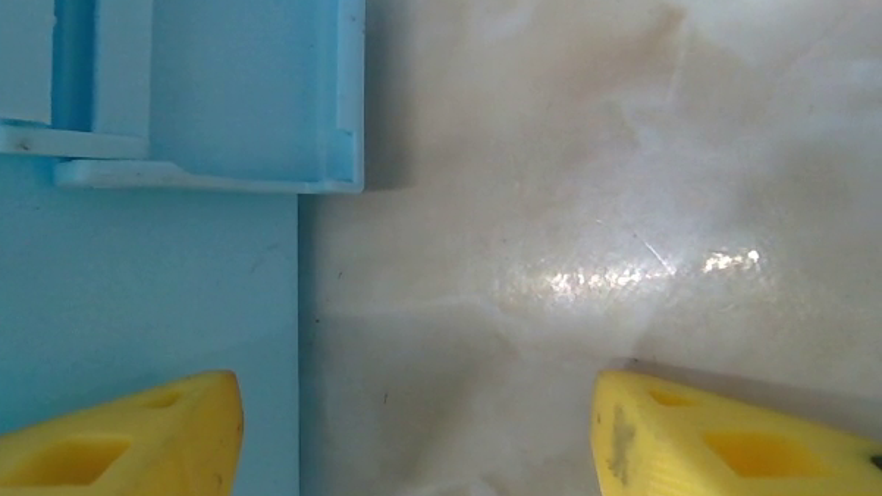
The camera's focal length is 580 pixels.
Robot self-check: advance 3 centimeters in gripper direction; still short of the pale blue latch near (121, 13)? No
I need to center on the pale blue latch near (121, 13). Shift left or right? left
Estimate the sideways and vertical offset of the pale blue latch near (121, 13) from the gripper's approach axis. Left: 4.2 centimeters, then up: 5.8 centimeters
